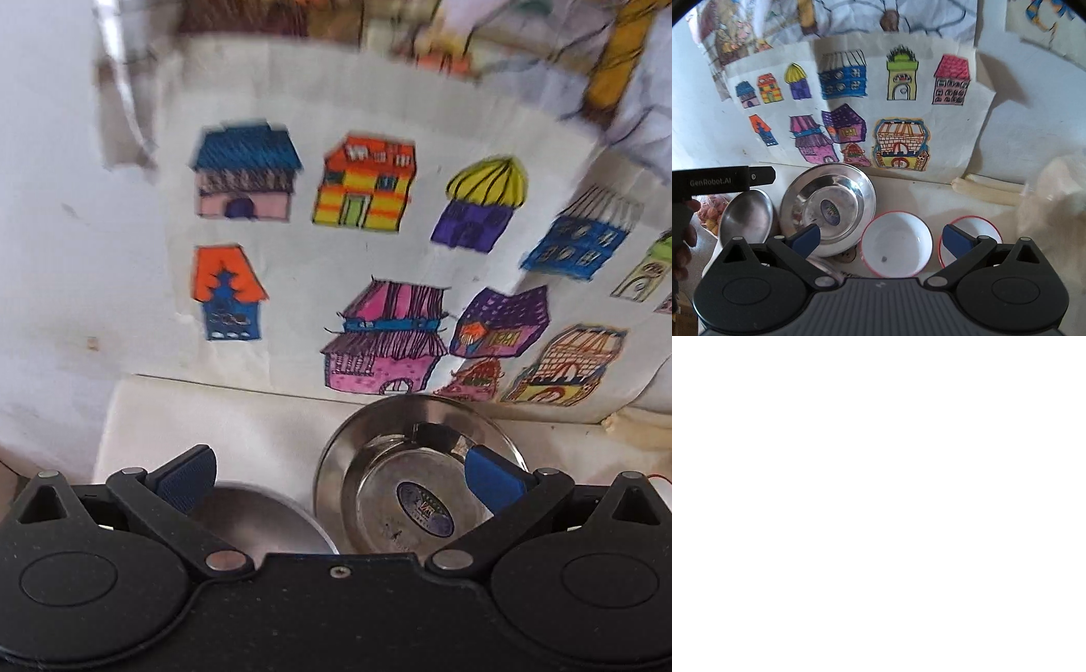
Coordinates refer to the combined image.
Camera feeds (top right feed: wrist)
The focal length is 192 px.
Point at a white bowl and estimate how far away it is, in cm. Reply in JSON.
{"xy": [896, 248], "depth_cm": 24.0}
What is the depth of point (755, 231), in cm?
25.0
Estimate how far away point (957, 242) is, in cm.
10.4
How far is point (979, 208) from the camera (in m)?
0.265
